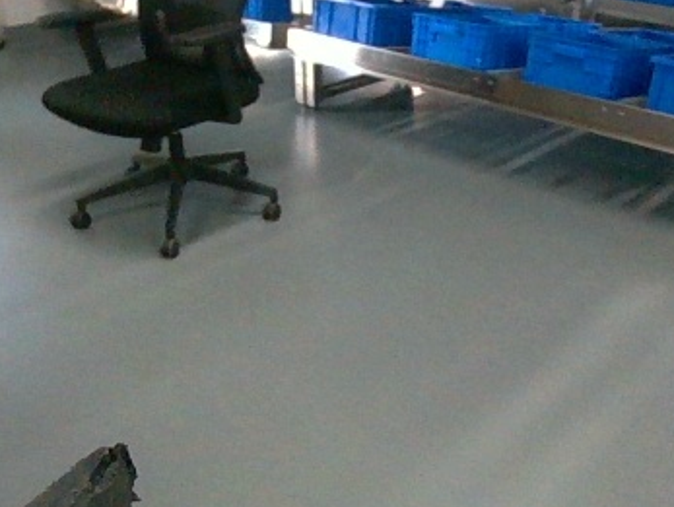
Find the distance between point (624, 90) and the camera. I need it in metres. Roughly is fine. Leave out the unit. 2.4
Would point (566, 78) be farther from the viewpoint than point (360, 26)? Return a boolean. False
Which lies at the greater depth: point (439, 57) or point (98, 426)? point (439, 57)
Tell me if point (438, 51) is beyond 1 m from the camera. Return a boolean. True
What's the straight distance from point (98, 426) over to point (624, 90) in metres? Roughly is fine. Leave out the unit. 1.8
